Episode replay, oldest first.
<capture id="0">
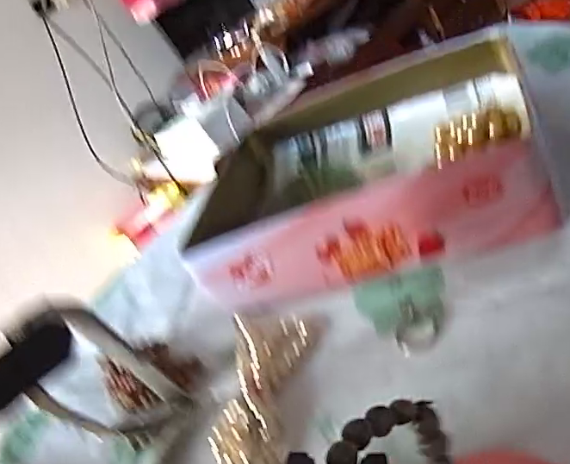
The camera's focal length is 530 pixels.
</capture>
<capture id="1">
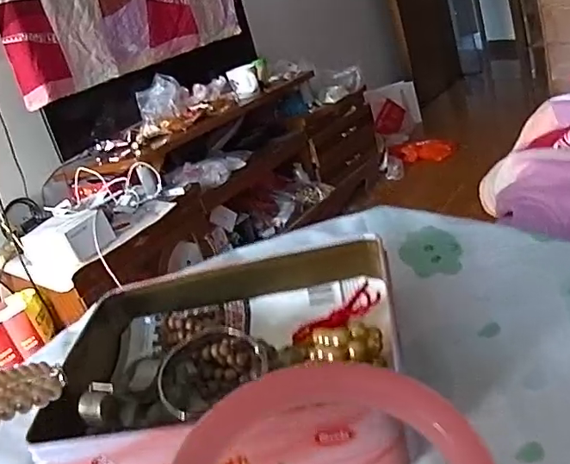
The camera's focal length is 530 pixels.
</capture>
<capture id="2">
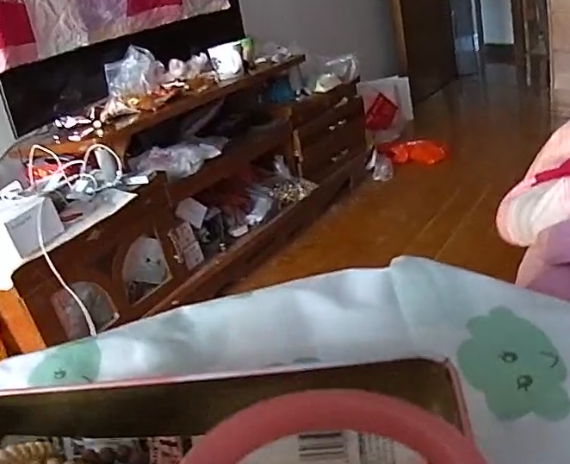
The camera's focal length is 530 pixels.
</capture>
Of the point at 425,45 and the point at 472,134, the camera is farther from the point at 425,45.
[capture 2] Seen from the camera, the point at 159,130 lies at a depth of 139.7 centimeters.
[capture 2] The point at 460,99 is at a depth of 311.2 centimeters.
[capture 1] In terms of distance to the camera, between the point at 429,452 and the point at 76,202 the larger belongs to the point at 76,202.
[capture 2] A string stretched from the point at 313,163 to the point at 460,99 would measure 179.3 centimeters.
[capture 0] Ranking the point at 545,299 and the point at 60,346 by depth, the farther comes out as the point at 545,299.
